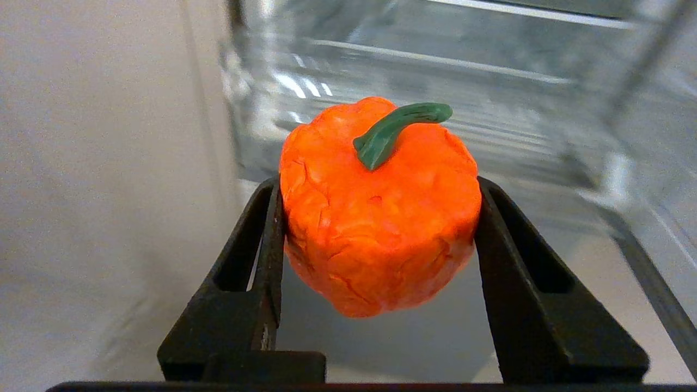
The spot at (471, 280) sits 71 centimetres from the camera.
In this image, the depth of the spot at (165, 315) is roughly 105 centimetres.
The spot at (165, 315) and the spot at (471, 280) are 89 centimetres apart.
